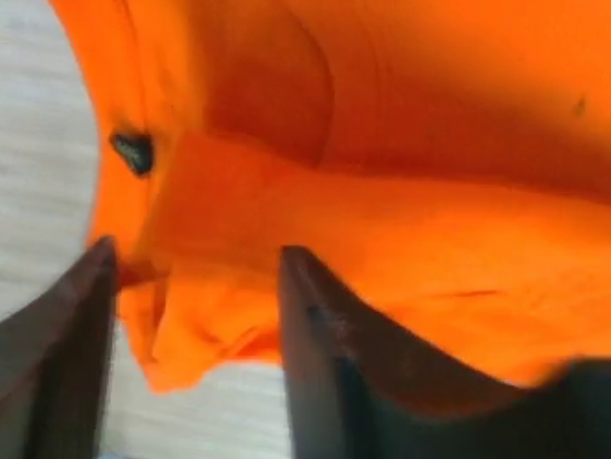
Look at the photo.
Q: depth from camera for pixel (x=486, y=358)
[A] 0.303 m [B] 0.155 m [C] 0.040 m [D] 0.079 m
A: A
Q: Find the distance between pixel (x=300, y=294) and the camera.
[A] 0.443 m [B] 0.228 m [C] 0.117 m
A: C
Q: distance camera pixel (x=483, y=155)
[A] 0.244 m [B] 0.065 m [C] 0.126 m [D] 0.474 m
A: A
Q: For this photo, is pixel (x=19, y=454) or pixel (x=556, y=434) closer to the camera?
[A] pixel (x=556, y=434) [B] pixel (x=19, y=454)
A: A
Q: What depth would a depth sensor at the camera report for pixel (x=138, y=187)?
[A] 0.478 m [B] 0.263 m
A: B
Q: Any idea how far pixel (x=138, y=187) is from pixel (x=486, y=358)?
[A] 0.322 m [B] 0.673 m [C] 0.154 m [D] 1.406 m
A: C
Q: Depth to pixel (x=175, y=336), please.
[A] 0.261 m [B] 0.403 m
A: A
